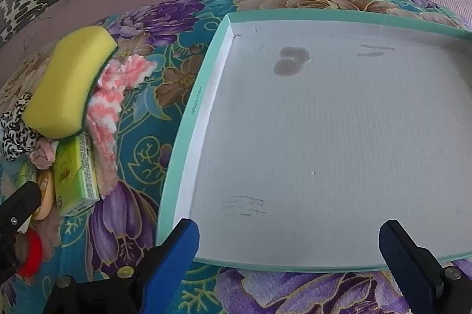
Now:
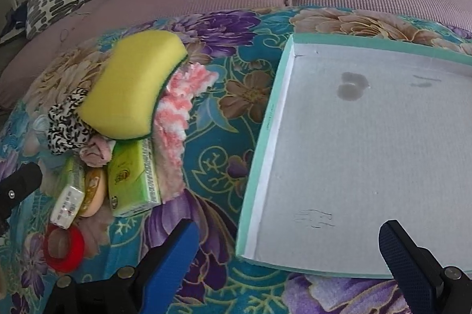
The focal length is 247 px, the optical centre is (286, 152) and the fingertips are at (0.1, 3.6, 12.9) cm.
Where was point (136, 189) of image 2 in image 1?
[75, 187]
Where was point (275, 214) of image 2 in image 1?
[203, 202]
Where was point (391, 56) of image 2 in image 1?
[337, 27]
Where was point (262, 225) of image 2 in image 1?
[191, 215]
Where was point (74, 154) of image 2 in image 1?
[28, 159]
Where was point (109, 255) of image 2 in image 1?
[61, 255]
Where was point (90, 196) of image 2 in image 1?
[42, 198]
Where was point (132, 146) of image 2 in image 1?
[71, 144]
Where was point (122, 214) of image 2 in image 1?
[68, 213]
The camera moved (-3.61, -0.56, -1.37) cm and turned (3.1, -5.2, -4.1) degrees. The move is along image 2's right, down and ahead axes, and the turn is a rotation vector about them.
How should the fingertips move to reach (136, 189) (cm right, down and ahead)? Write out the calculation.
In image 1: (75, 187)
Lens distortion: too large to triangulate
Depth by eye: about 16.4 cm
Right of the camera: about -11.7 cm
Down from the camera: about 2.9 cm
From the fingertips = (right, down, depth) - fingertips = (-11.7, 2.9, 16.4) - (0.1, 3.6, 12.9) = (-11.8, -0.7, 3.5) cm
Between the fingers? no
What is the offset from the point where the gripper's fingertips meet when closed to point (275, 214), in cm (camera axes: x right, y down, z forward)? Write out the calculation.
In image 1: (203, 202)
Lens distortion: too large to triangulate
Depth by eye: about 17.7 cm
Right of the camera = (x - centre x) * depth / focal length = (275 - 286) * 17.7 / 247 = -0.8 cm
Down from the camera = (y - centre y) * depth / focal length = (214 - 152) * 17.7 / 247 = 4.4 cm
From the fingertips = (right, down, depth) - fingertips = (-0.8, 4.4, 17.7) - (0.1, 3.6, 12.9) = (-0.9, 0.8, 4.8) cm
Between the fingers? no
